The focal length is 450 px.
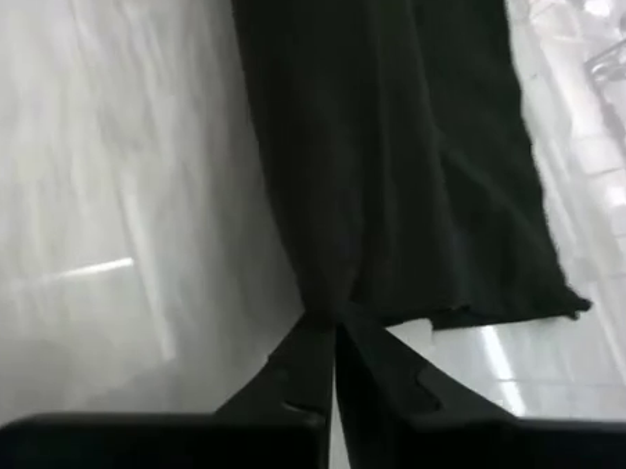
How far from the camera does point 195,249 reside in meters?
0.129

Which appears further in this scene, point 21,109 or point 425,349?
point 425,349

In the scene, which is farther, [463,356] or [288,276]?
[463,356]

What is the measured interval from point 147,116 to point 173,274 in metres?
0.048

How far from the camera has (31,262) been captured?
0.102m

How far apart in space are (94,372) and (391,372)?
0.073m

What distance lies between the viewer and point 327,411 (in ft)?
0.202

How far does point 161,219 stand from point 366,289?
67 mm

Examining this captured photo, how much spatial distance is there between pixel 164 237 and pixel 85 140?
33mm

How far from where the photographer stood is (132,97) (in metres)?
0.130

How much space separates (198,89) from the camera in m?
0.146

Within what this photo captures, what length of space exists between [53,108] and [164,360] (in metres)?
0.073

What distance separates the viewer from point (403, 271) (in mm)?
154

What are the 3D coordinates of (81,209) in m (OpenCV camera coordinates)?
(-0.060, -0.006, 0.113)

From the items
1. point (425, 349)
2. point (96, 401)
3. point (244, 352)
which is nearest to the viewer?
point (96, 401)

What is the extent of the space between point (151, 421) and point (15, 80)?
0.373 feet

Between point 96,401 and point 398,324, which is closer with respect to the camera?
point 96,401

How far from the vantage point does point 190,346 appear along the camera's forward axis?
120mm

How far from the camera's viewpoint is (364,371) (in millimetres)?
76

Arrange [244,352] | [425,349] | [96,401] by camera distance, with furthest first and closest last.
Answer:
[425,349]
[244,352]
[96,401]

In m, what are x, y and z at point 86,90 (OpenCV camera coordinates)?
(-0.063, -0.040, 0.122)

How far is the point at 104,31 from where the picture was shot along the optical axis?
131 millimetres

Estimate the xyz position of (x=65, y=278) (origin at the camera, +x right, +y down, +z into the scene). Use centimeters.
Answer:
(-6.0, 1.1, 10.6)
